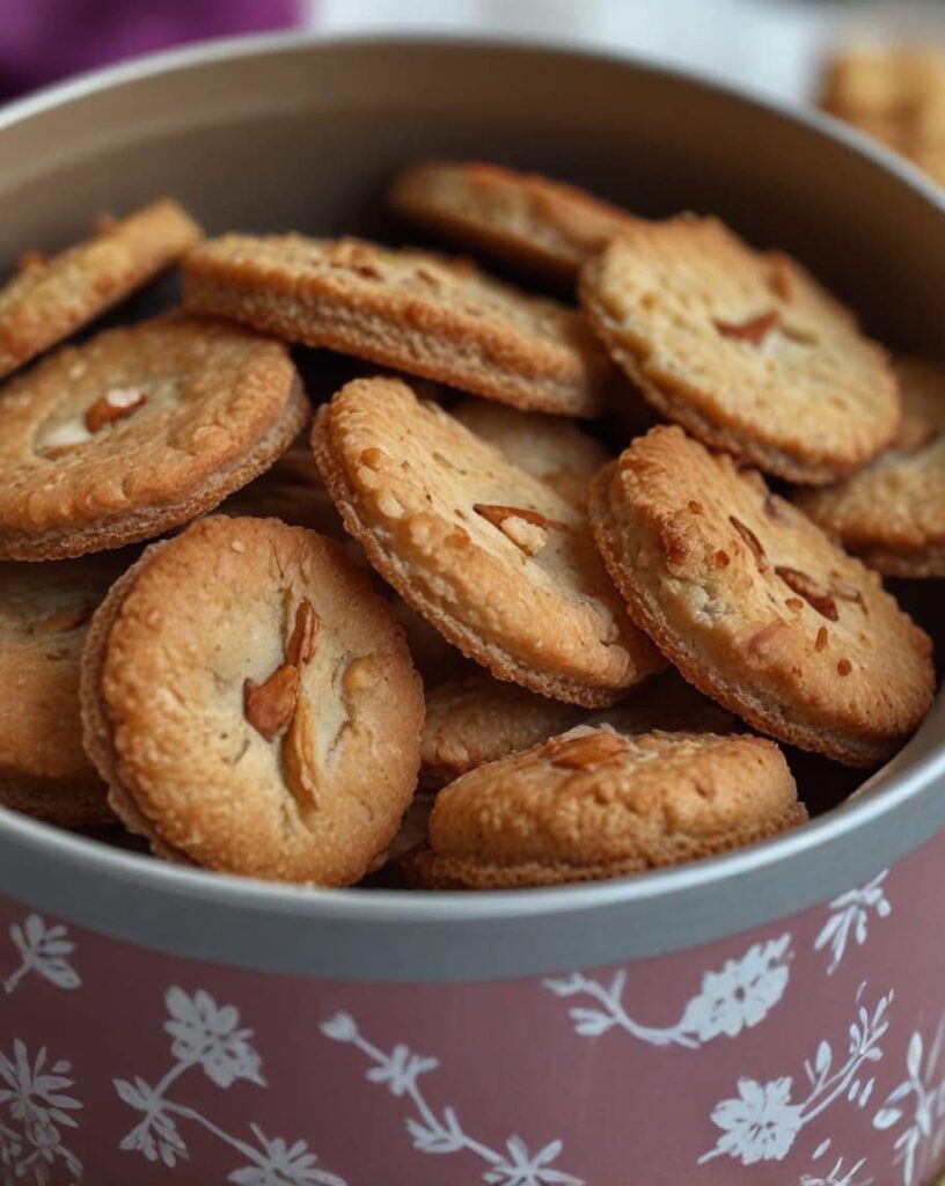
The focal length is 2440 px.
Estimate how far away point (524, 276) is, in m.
0.41
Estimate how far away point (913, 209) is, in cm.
40.6
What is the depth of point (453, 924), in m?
0.28
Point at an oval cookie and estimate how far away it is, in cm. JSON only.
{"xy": [404, 316], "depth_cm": 34.8}
